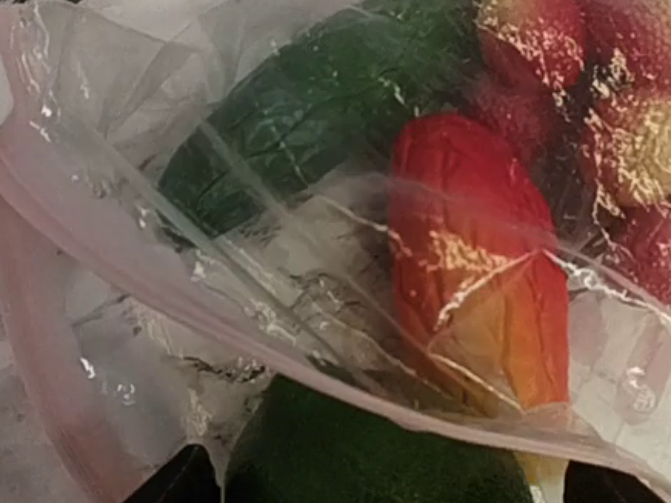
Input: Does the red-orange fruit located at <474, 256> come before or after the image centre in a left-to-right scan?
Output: after
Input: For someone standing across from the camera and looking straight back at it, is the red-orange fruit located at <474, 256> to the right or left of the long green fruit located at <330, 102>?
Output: left
